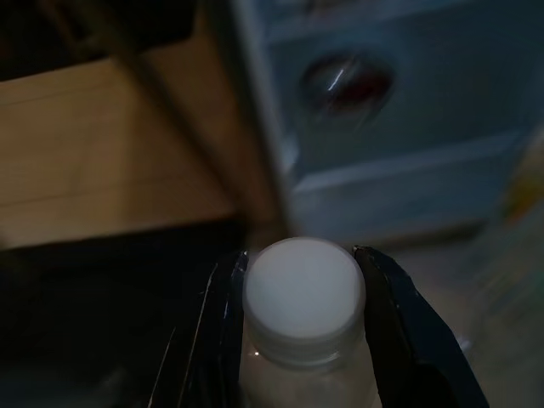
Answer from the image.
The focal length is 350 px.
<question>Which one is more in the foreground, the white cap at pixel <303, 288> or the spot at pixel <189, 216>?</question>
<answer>Looks like the white cap at pixel <303, 288>.</answer>
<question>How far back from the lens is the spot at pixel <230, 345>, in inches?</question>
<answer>The spot at pixel <230, 345> sits about 2.9 in away.</answer>
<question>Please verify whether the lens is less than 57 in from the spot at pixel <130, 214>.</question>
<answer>yes</answer>
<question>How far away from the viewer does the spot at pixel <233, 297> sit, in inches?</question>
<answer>That's 3.2 in.</answer>
